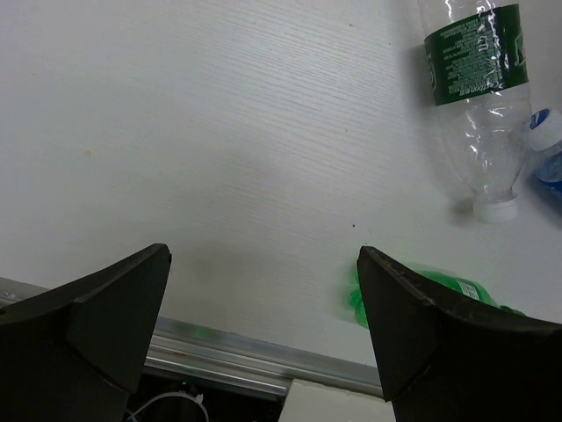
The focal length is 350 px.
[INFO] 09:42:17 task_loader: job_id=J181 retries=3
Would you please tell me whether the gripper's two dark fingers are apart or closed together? The gripper's two dark fingers are apart.
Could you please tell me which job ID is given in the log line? The job ID in the log line is J181.
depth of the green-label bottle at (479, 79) 9.5 in.
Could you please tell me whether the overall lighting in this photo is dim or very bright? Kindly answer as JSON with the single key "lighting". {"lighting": "dim"}
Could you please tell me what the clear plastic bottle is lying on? On the pale tabletop
